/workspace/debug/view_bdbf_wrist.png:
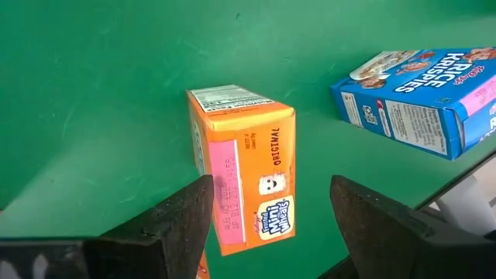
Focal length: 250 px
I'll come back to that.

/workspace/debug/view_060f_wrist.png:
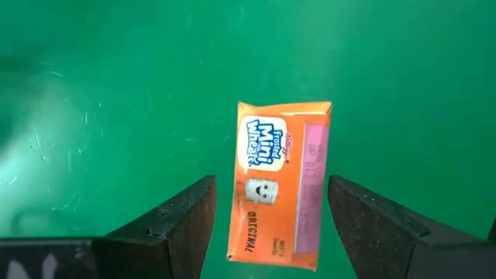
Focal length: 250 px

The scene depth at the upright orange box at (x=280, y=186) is 108 mm.
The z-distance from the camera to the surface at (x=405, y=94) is 220 mm.
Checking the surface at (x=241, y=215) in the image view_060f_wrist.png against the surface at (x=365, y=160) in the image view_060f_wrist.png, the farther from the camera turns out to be the surface at (x=365, y=160) in the image view_060f_wrist.png.
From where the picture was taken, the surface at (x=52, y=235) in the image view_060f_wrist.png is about 253 mm away.
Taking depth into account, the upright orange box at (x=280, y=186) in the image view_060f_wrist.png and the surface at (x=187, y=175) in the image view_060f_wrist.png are 150 mm apart.
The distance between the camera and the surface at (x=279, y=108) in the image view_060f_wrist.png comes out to 108 mm.
